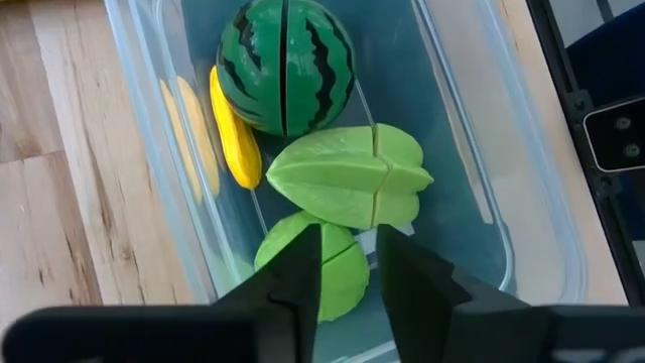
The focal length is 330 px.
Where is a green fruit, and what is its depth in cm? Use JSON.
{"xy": [348, 171], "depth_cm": 14.3}
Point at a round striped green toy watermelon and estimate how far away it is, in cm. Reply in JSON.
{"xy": [285, 51], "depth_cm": 12.4}
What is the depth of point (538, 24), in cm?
24.4
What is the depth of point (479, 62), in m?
0.228
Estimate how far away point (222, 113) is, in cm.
16.4
